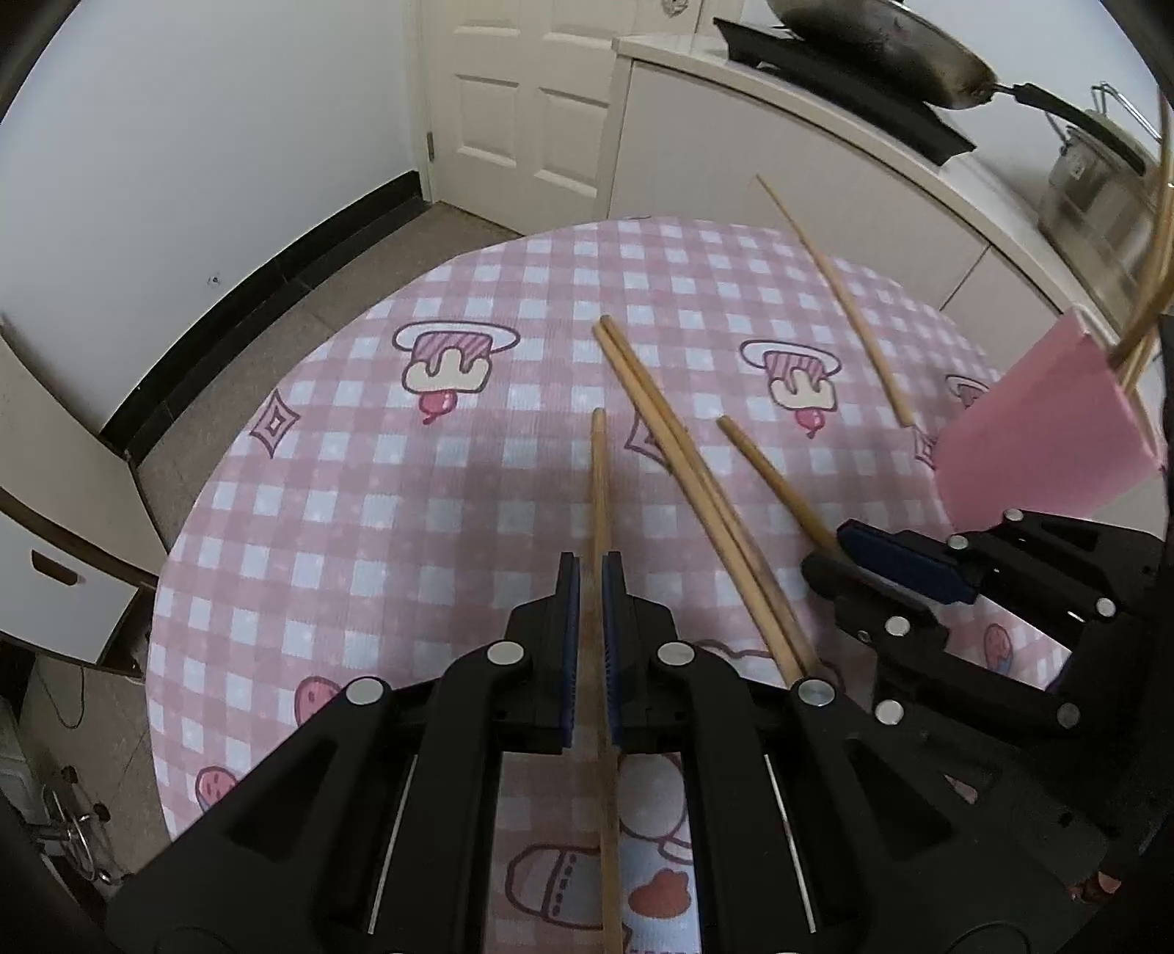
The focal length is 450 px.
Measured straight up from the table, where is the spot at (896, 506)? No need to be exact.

Roughly 0 mm.

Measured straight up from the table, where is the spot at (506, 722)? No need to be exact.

Roughly 60 mm.

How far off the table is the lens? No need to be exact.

Roughly 140 mm.

